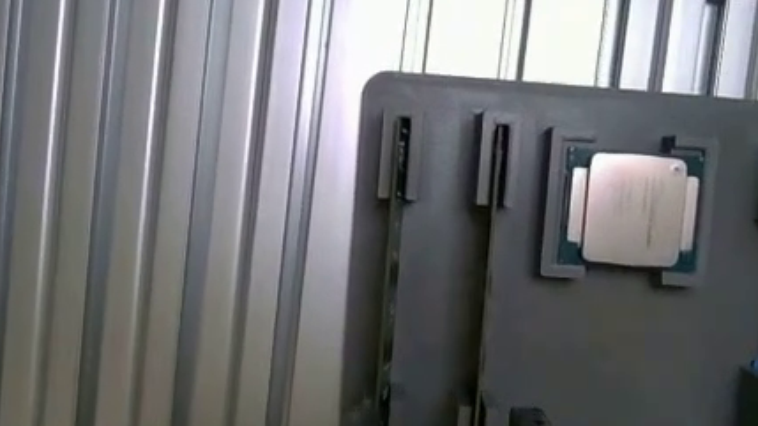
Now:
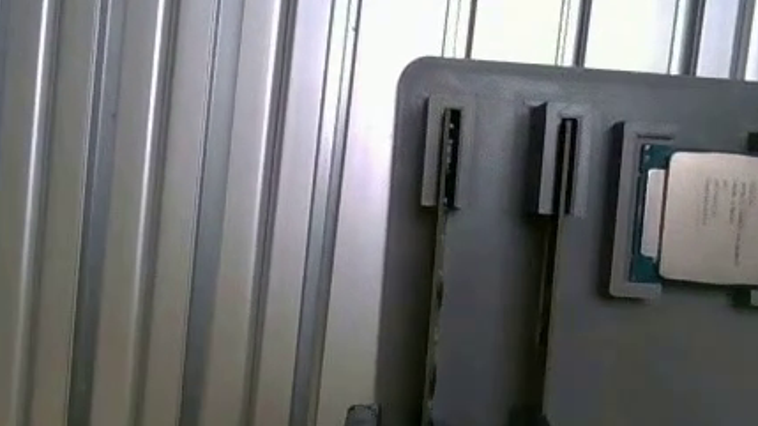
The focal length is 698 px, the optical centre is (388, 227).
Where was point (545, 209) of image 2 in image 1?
[482, 201]
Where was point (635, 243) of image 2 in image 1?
[562, 230]
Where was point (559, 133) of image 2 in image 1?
[493, 137]
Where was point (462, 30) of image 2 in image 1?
[418, 46]
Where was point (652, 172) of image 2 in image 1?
[576, 170]
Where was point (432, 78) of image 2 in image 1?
[389, 90]
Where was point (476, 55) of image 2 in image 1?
[429, 69]
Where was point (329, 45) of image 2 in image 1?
[303, 61]
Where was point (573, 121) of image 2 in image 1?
[505, 126]
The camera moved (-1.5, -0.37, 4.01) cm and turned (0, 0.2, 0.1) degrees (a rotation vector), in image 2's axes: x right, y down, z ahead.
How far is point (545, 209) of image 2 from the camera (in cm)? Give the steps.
Match in image 1: (482, 201)
Lens distortion: small
With the camera's turn undone = (482, 201) rotated by (0, -0.2, -0.1) degrees = (479, 201)
Shift in x = 479 - 545 = -66 px
Pixels from centre = 479 - 388 = 91 px
Depth = (focal length * move right - pixels from centre * move ahead) / shift = (698 * (-1.5) - 91 * 4.01) / (-66) = (-1047 - 364.91) / (-66) = -1411.91 / (-66) = 21.4 cm
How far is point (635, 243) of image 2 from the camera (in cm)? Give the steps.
Match in image 1: (562, 230)
Lens distortion: small
With the camera's turn undone = (562, 230) rotated by (0, -0.2, -0.1) degrees = (559, 230)
Shift in x = 559 - 635 = -76 px
Pixels from centre = 559 - 388 = 171 px
Depth = (focal length * move right - pixels from centre * move ahead) / shift = (698 * (-1.5) - 171 * 4.01) / (-76) = (-1047 - 685.71) / (-76) = -1732.71 / (-76) = 22.8 cm
